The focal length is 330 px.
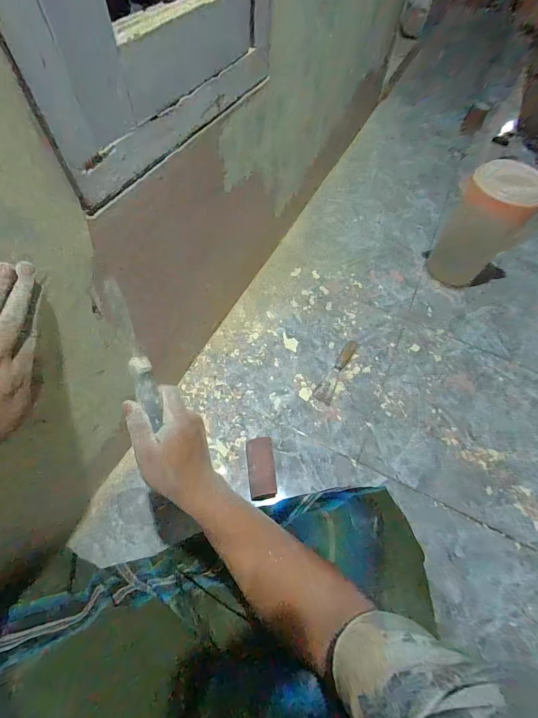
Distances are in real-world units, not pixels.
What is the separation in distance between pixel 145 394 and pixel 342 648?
0.988ft

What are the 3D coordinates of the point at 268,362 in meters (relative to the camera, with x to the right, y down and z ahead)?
(-0.002, 0.009, 0.741)

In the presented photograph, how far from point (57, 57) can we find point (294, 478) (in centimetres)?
62.1

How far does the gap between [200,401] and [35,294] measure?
0.419 meters

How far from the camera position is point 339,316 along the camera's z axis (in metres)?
0.820

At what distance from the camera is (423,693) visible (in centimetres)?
23.0

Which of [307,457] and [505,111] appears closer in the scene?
[307,457]

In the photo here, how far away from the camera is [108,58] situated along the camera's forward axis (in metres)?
0.290

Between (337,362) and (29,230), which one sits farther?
(337,362)

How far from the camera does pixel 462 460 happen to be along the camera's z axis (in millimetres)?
659

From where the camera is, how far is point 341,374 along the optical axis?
29.11 inches

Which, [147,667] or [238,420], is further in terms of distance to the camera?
[238,420]

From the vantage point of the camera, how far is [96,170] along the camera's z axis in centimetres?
32.5

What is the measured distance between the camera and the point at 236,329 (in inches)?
30.82

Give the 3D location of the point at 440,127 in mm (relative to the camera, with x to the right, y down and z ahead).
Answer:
(579, -782, 1103)

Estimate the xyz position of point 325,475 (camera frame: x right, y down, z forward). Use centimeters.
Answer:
(10.6, 22.1, 61.8)

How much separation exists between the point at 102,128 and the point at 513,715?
21.25 inches

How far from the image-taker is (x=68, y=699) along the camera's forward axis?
0.346 m

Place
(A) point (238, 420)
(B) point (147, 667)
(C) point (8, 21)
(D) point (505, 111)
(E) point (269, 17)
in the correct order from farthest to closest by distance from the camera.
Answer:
(D) point (505, 111) > (A) point (238, 420) > (E) point (269, 17) > (B) point (147, 667) > (C) point (8, 21)

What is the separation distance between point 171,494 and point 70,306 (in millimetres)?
232

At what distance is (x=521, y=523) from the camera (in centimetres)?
60.7

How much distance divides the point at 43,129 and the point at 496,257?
3.455 feet

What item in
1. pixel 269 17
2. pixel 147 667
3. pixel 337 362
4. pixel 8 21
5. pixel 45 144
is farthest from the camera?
pixel 337 362
